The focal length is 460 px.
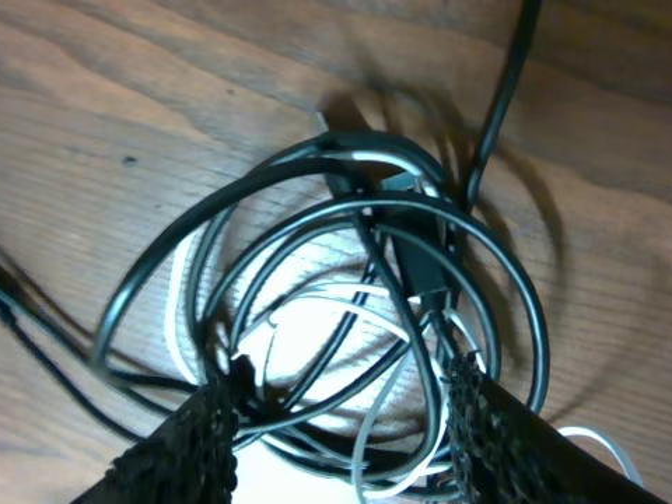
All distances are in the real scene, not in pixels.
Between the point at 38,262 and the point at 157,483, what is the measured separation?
168mm

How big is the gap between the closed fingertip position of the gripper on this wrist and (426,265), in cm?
6.7

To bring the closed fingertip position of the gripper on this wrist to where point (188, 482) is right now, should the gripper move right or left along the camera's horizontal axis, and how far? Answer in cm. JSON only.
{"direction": "left", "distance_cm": 2.2}

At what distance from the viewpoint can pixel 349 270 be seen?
0.166 meters

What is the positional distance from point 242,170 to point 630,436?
17.1 centimetres

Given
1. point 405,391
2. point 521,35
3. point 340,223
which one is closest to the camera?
point 521,35

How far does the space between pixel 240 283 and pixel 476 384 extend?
112 mm

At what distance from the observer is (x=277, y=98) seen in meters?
0.150

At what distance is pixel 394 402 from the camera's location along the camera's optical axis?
18.2 cm

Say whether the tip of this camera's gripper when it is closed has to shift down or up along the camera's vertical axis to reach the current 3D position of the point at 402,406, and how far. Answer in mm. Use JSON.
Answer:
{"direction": "down", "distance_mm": 27}

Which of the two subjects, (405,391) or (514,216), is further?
(405,391)

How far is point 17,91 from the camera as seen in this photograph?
167 millimetres

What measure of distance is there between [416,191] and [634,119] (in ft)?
0.216

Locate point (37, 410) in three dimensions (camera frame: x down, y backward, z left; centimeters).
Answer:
(8.0, -22.4, 15.1)

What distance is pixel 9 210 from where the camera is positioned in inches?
7.31

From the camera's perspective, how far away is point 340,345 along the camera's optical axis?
0.575ft

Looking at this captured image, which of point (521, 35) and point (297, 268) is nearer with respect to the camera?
point (521, 35)

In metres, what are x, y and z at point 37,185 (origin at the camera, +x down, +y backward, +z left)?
(-0.027, -0.179, 0.121)

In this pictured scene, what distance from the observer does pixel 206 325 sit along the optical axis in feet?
0.578

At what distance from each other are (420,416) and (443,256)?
75mm

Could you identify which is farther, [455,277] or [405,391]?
[405,391]

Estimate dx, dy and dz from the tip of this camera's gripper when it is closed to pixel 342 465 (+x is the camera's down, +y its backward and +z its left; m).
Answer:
(0.056, -0.096, -0.005)

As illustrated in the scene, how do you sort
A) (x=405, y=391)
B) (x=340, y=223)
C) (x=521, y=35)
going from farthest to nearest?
(x=405, y=391)
(x=340, y=223)
(x=521, y=35)

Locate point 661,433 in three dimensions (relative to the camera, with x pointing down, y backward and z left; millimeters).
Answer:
(65, -165, -117)

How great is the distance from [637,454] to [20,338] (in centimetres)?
26.4

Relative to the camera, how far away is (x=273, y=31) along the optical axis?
14.3cm

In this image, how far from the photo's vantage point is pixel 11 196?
0.601 ft
